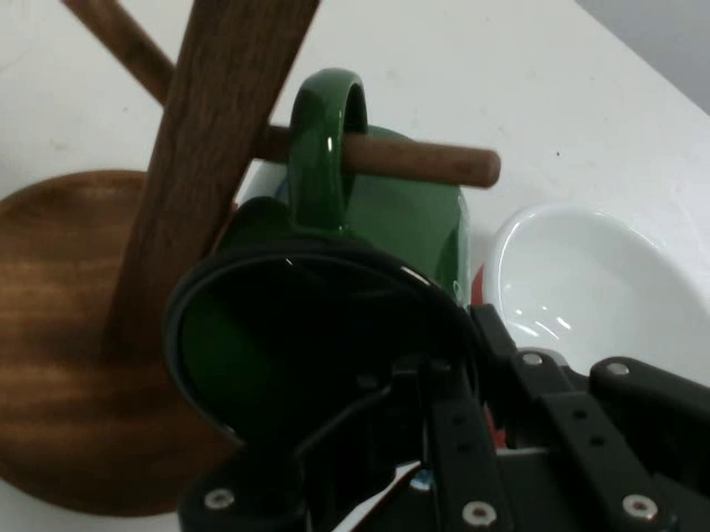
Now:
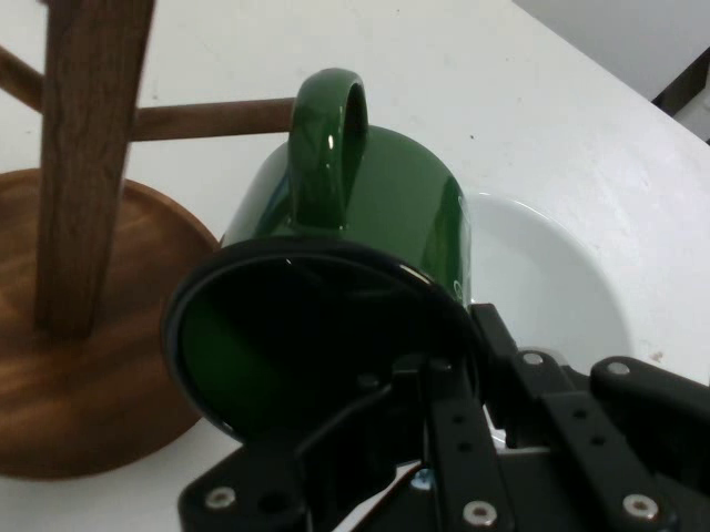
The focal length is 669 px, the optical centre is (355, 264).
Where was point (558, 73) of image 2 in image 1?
[640, 96]
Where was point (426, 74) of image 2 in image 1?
[512, 86]
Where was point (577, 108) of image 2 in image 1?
[658, 132]
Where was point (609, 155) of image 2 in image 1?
[690, 183]
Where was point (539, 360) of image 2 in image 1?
on the gripper
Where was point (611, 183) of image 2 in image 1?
[692, 212]
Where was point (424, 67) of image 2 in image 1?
[510, 78]
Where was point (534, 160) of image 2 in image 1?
[617, 181]
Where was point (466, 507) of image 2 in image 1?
on the gripper
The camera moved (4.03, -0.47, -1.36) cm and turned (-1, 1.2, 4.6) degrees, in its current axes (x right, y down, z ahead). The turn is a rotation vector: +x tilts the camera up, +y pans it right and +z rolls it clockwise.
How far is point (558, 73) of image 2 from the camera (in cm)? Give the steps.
Same point in image 1: (640, 96)
Lens distortion: small
Corrected for the turn = (640, 96) rotated by (1, -1.2, -4.6) degrees = (610, 63)
Parallax in x = 610 - 558 = 52 px
Pixels from centre = 610 - 355 = 255 px
Depth = (focal length * move right - pixels from centre * move ahead) / parallax = (669 * 4.03 - 255 * (-1.36)) / 52 = (2696.07 - (-346.8)) / 52 = 3042.87 / 52 = 58.5 cm
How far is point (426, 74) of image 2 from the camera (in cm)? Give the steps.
Same point in image 1: (512, 86)
Lens distortion: small
Corrected for the turn = (512, 86) rotated by (1, -1.2, -4.6) degrees = (483, 63)
Parallax in x = 483 - 426 = 57 px
Pixels from centre = 483 - 355 = 128 px
Depth = (focal length * move right - pixels from centre * move ahead) / parallax = (669 * 4.03 - 128 * (-1.36)) / 57 = (2696.07 - (-174.08)) / 57 = 2870.15 / 57 = 50.4 cm
